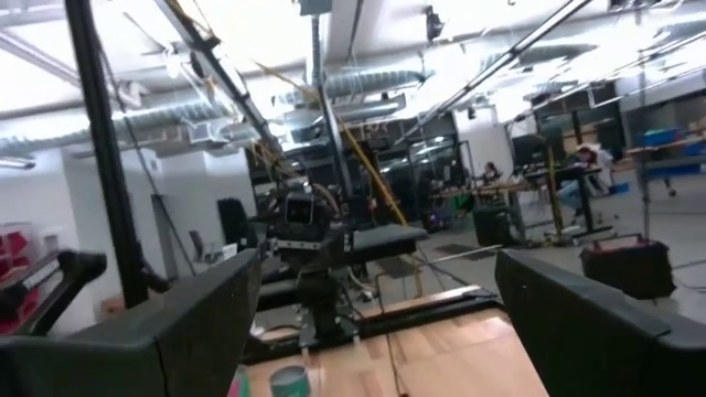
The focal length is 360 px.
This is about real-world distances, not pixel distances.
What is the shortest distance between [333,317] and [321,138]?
14.769 ft

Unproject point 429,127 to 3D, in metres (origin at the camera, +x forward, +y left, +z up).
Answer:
(5.317, -1.179, 1.102)

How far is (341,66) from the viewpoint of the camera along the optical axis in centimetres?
440.2

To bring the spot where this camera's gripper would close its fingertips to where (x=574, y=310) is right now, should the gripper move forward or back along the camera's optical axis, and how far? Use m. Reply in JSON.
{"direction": "back", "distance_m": 0.035}

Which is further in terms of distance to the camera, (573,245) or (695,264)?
(573,245)

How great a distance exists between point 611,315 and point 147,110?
15.448ft

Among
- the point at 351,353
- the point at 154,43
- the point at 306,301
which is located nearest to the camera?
the point at 351,353

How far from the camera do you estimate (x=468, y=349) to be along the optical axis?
0.523 m

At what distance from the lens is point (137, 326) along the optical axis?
0.061 m

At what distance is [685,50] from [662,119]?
3.017 ft

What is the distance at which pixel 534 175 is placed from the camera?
13.371ft

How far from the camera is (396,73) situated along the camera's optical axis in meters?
4.453

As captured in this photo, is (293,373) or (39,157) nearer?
(293,373)

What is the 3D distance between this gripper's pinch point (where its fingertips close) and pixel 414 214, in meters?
5.304

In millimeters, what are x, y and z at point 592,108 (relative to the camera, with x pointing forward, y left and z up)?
(5028, -3444, 1319)

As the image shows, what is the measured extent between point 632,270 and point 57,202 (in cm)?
580.1

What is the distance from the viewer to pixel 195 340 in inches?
2.72

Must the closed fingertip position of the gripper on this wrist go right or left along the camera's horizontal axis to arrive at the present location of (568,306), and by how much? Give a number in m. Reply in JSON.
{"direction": "right", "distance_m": 0.036}

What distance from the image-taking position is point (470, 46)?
442.6cm

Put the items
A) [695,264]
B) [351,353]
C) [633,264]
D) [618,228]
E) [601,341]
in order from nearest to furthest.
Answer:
[601,341] < [351,353] < [633,264] < [695,264] < [618,228]

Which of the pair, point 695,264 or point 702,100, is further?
point 702,100

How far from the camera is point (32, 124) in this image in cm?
392.7

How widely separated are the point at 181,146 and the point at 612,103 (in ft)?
20.114

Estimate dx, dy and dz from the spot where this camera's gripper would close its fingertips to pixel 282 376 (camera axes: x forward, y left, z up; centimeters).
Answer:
(48.2, 12.2, -27.2)

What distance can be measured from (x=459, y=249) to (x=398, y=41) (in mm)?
2742

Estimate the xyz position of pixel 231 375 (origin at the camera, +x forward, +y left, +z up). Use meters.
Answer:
(0.086, 0.029, -0.042)

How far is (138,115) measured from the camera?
3.999 metres
